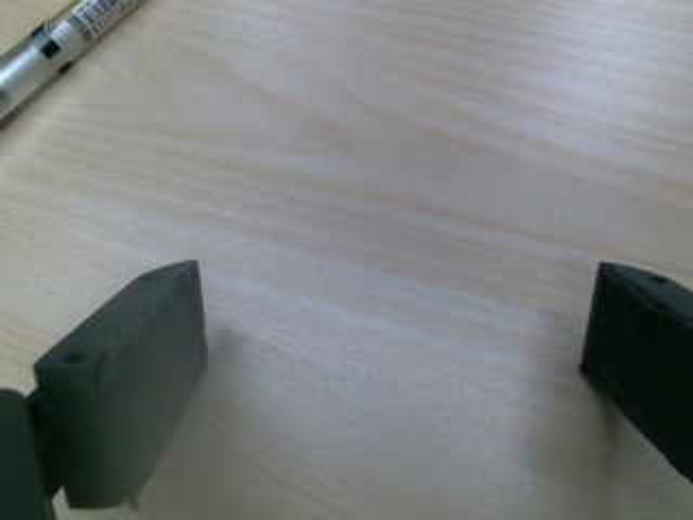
Query: Which one's further back, the surface at x=230, y=391 or the surface at x=113, y=85? Answer in a sentence.
Result: The surface at x=113, y=85 is the more distant one.
Query: Which one's further back, the surface at x=107, y=287 or the surface at x=280, y=131? Answer in a sentence.
Result: The surface at x=280, y=131 is the more distant one.
Query: What's the depth to the surface at x=490, y=352? Answer in a sentence.
Result: It's about 102 millimetres away.
Query: I want to know how far the surface at x=330, y=271 is from the camera. Answer in a sentence.
Result: The depth is 112 millimetres.
Query: Give an estimate of the distance between the surface at x=280, y=334 and the surface at x=330, y=271. Tell me briefly.
Result: Just about 19 millimetres.
Query: Range to the surface at x=280, y=334? Tell me briefly.
Result: 105 millimetres, roughly.
